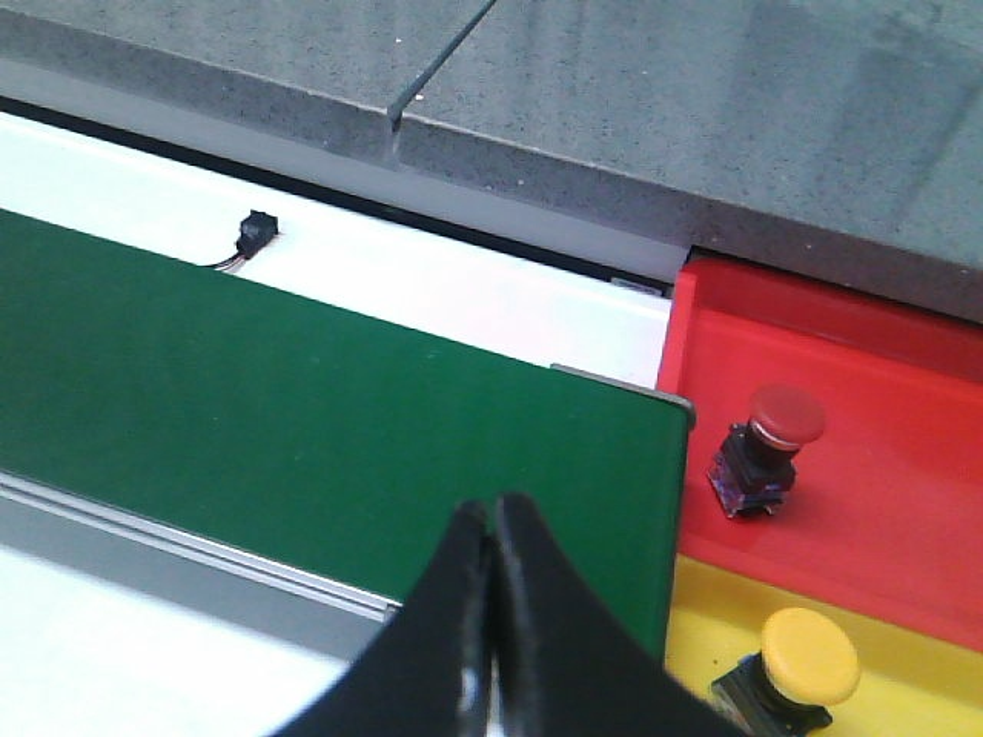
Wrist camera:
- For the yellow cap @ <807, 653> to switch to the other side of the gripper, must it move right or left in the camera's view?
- Left.
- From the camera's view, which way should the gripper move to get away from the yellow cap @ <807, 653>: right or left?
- Left.
